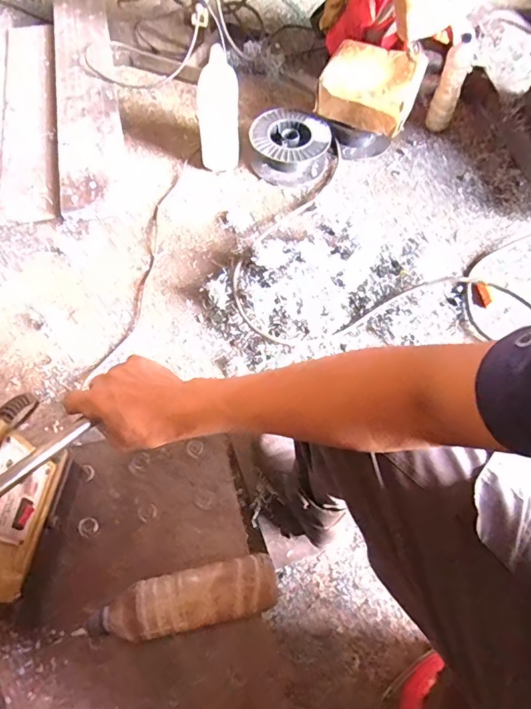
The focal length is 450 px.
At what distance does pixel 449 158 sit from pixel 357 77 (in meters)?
0.472

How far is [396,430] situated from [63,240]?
4.389 ft

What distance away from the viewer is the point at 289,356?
1204 millimetres

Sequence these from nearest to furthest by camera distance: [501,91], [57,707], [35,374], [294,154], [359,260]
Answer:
[57,707] < [35,374] < [359,260] < [294,154] < [501,91]

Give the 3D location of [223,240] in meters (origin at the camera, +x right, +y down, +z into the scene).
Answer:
(-0.132, -0.363, 1.446)

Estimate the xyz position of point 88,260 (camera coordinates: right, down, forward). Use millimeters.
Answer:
(-538, -283, 1380)

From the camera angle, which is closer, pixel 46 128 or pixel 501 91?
pixel 46 128

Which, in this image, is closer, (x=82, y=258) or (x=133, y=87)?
(x=82, y=258)

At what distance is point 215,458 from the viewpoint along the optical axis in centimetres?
68.6

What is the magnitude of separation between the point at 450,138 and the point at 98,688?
6.185ft

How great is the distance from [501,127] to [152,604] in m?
1.847

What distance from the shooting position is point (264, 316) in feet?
4.035

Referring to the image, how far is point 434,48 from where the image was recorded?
1.797 metres

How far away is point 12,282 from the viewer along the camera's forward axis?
4.362 feet

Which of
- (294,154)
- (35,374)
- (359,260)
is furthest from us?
(294,154)

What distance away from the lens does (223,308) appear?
1.252 meters

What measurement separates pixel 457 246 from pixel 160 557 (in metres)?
1.298

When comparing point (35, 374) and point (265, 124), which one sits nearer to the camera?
point (35, 374)

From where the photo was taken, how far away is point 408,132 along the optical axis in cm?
169.3

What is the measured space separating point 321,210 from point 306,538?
1.026 meters

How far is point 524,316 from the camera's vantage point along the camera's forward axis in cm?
131.6

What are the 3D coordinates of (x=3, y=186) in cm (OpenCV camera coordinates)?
(-83.2, -53.2, 144.5)

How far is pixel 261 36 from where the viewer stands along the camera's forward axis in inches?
77.70
